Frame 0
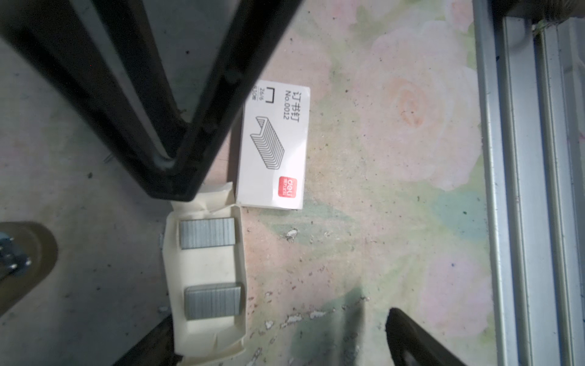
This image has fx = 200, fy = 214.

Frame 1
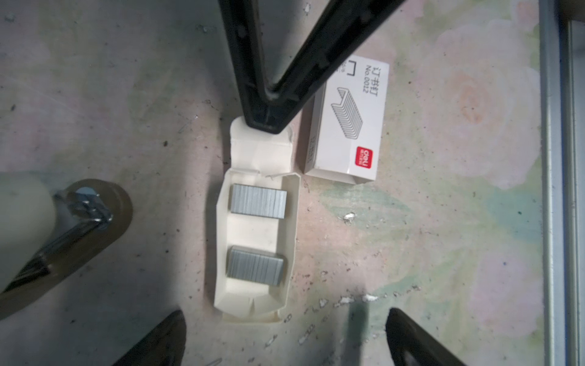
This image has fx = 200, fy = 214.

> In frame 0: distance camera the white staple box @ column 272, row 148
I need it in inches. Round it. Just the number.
4
